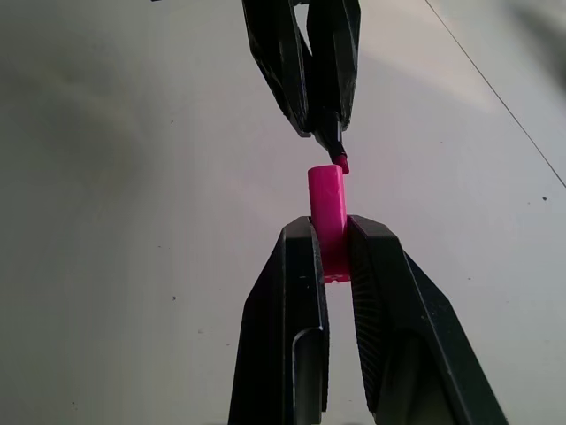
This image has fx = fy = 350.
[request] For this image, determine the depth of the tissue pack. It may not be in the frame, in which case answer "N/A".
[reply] N/A
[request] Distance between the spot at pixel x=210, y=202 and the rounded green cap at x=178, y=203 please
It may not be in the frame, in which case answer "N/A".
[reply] N/A
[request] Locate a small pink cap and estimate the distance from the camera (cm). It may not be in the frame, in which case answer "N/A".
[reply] x=328, y=211, 9.9 centimeters
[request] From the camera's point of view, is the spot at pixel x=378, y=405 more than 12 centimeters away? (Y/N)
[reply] N
